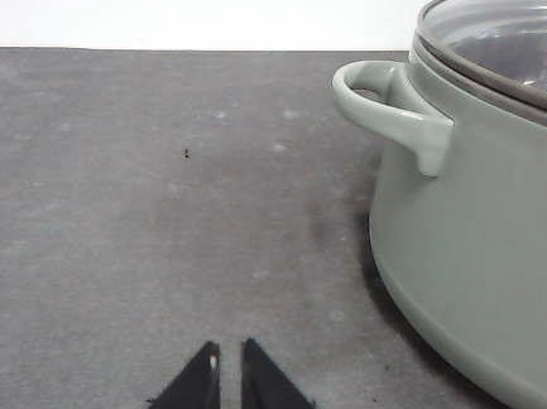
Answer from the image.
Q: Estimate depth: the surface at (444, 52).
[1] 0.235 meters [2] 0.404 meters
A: [1]
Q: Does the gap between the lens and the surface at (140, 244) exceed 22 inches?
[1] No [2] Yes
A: [1]
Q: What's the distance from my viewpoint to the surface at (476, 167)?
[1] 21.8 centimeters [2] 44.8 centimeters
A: [1]
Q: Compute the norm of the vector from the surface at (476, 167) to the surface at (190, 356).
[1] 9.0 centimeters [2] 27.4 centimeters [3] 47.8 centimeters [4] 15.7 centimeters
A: [4]
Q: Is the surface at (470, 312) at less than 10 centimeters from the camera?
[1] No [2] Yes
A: [1]
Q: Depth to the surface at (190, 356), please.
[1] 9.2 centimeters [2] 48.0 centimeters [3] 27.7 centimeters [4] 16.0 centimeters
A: [3]
